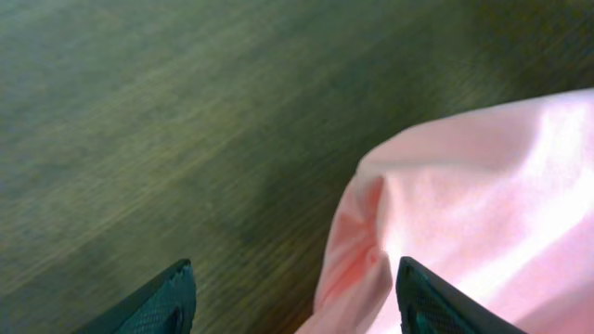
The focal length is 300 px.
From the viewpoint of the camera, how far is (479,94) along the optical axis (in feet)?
0.611

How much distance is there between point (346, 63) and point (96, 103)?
0.140m

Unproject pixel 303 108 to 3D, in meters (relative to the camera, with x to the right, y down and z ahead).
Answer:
(0.003, -0.033, 0.169)

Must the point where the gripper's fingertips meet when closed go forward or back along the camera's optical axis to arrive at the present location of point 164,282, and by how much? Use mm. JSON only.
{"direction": "back", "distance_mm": 19}

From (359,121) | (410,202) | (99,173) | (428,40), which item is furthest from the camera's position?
(428,40)

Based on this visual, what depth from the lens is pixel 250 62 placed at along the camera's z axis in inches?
6.86

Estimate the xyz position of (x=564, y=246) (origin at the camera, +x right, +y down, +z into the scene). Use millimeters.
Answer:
(131, 38, 146)

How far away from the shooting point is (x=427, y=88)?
18.3cm

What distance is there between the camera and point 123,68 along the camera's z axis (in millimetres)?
164

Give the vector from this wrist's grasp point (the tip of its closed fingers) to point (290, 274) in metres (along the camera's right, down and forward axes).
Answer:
(-0.003, 0.016, 0.045)

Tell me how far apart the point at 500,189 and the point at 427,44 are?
0.109 m

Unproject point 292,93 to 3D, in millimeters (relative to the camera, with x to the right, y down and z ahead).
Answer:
(-3, -42, 171)

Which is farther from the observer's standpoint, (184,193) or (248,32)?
(248,32)

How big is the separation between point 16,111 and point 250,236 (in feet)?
0.437

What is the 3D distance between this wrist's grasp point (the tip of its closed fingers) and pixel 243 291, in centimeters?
5.2

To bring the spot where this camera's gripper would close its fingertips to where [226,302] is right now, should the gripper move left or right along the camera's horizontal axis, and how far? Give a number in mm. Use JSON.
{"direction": "left", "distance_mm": 30}

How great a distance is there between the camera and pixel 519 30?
20.8 cm

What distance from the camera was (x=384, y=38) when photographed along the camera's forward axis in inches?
7.55

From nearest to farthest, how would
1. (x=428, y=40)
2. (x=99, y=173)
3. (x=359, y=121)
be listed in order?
(x=99, y=173)
(x=359, y=121)
(x=428, y=40)

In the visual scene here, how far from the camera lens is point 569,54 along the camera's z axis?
0.676ft

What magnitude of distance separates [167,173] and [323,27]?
0.421ft

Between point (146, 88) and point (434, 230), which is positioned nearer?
point (434, 230)

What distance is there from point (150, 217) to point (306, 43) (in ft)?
0.431

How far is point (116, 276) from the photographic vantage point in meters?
0.132

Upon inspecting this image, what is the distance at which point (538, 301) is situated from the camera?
0.139 metres

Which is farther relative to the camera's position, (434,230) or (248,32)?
(248,32)
